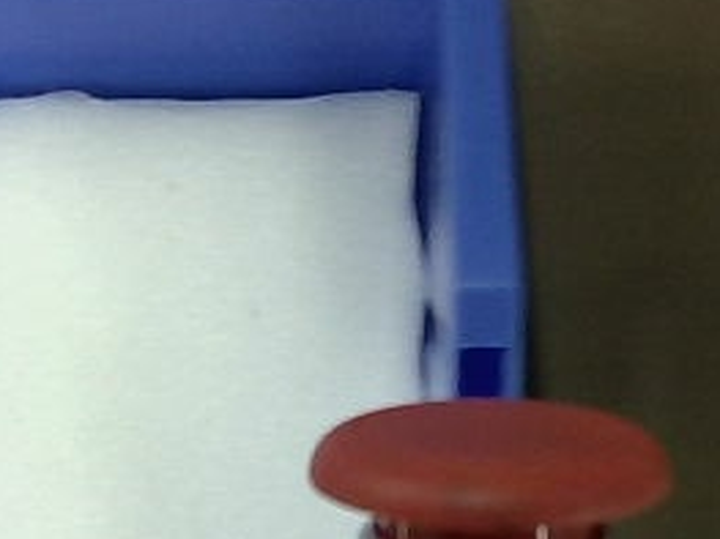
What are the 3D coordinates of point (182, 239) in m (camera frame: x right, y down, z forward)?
(-0.045, -0.007, 0.321)

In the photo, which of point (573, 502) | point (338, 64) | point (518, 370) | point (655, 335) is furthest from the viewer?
point (655, 335)

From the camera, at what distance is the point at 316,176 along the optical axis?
31.9cm

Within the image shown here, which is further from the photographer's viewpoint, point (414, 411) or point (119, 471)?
point (119, 471)

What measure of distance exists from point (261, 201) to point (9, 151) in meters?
0.064

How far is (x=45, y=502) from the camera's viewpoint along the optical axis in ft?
1.065

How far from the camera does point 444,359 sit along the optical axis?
0.228 metres

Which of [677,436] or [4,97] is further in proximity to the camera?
[677,436]

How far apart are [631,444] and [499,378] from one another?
7.1cm

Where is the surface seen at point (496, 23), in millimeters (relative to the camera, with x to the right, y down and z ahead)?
(28, -50, 258)

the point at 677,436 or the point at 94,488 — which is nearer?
the point at 94,488

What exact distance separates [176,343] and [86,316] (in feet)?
0.078

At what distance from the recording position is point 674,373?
1.144 ft

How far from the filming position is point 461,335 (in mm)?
214

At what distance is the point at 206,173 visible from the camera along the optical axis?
32.0cm

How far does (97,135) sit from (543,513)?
216 millimetres

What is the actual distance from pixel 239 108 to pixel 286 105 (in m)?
0.012

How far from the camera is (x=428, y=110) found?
315 mm

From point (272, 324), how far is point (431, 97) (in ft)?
0.226

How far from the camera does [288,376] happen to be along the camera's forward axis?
32.1 cm

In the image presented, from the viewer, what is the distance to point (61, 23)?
29.5cm

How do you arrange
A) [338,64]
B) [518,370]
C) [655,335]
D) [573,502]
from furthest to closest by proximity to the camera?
[655,335] → [338,64] → [518,370] → [573,502]

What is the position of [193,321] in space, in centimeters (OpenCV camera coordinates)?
(-4.2, 1.3, 32.1)
